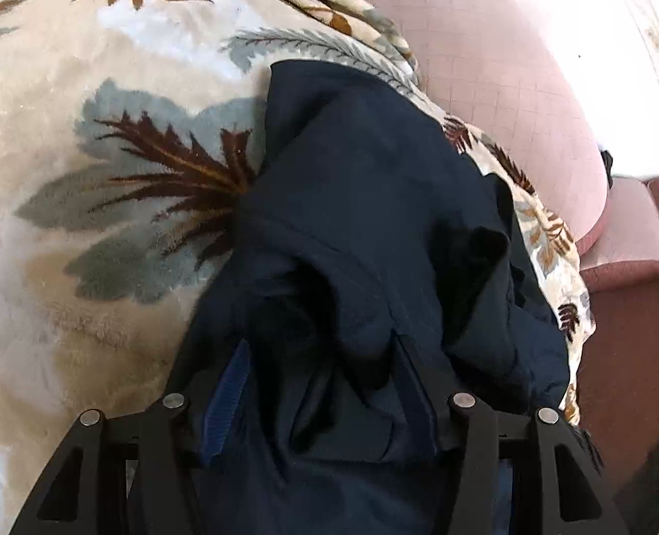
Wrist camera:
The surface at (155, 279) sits 11.2 cm from the camera.
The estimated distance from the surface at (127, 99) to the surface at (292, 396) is 16.8 cm.
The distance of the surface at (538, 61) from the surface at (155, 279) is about 47.9 cm.
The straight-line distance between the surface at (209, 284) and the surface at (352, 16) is 30.3 cm.
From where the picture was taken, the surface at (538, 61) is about 26.2 cm away.
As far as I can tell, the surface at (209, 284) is 12.4 cm from the camera.
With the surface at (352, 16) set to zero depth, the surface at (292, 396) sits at -12.9 cm.
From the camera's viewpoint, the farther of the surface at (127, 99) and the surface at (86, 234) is the surface at (127, 99).
